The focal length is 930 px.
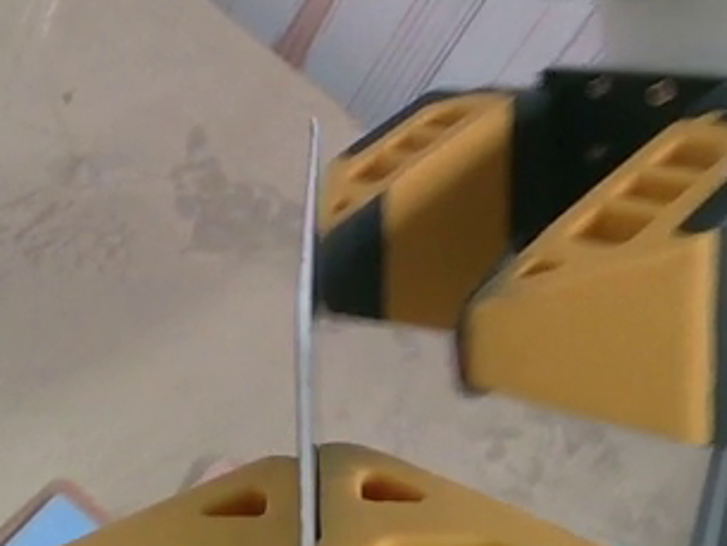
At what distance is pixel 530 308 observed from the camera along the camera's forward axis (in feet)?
0.488

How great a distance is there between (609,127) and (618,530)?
0.395 meters

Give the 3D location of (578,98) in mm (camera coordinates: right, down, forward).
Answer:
(49, -40, 215)

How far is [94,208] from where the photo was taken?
0.508 meters

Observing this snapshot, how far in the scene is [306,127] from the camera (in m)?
0.685

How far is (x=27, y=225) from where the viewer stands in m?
0.474

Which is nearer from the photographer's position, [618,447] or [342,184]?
[342,184]

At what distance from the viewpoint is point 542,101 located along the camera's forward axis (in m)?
0.217

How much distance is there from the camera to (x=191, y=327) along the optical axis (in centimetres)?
48.8

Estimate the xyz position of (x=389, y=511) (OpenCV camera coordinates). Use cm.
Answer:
(0.2, 2.0, 8.1)

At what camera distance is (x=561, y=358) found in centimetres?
15.1

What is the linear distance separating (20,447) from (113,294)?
104 mm

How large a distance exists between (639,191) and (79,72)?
0.494 metres

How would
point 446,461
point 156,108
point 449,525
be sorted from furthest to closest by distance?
1. point 156,108
2. point 446,461
3. point 449,525

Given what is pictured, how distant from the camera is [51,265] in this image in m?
0.464

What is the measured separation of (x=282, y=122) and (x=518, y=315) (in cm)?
54.3

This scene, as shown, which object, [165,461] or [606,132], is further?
[165,461]

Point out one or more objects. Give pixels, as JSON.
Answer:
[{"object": "card", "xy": [308, 301]}]
